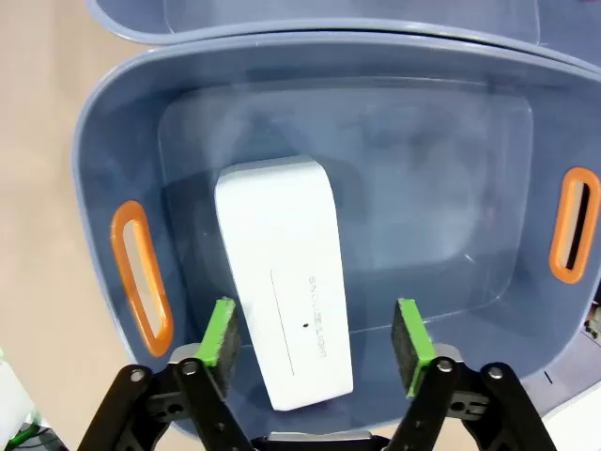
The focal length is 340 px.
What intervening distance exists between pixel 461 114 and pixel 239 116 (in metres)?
0.14

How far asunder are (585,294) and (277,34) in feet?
0.80

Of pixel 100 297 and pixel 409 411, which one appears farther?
pixel 100 297

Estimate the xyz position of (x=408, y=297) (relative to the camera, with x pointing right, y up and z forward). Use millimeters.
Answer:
(81, -49, 248)

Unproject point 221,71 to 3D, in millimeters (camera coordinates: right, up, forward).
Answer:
(-37, 74, 142)

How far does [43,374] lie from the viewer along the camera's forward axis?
0.25m

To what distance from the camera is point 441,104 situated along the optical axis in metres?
0.20

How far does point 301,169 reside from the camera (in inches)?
5.40

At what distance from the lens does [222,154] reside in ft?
0.65

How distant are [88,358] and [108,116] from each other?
0.773 ft

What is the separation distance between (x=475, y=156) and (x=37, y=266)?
1.121 feet

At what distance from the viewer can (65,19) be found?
0.509 feet

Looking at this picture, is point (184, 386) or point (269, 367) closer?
point (184, 386)

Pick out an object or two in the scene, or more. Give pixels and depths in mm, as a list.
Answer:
- basket (113, 141): 128 mm
- digital clock (282, 281): 142 mm

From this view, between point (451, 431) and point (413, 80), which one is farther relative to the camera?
point (451, 431)

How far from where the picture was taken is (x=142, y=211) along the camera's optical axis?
0.16m

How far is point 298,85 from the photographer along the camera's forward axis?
18.7cm

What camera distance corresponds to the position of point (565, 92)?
15.3cm
